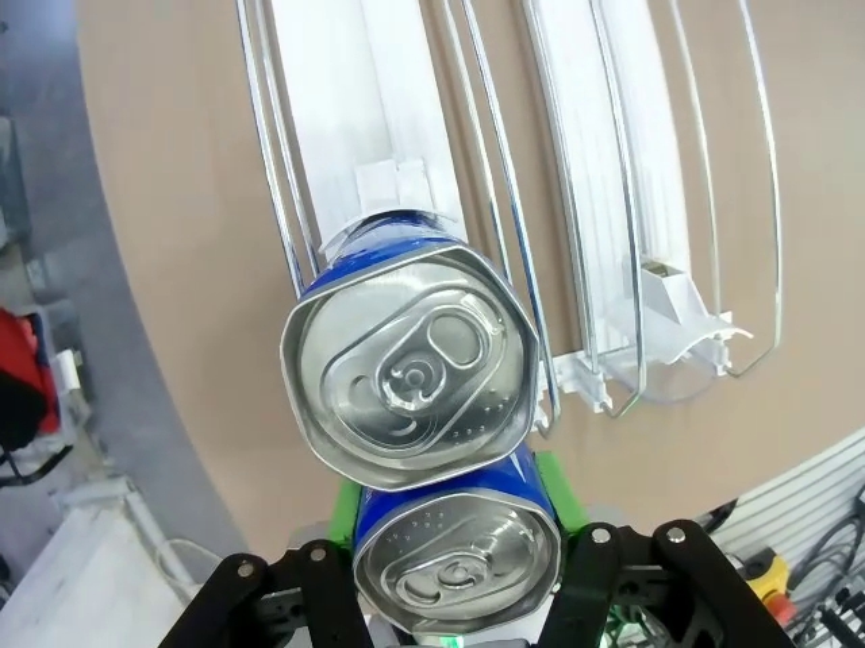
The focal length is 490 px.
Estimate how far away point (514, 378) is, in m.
0.097
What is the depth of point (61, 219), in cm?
99.5
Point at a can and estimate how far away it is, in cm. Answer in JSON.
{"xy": [410, 350], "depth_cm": 9.1}
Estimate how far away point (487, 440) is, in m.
0.100
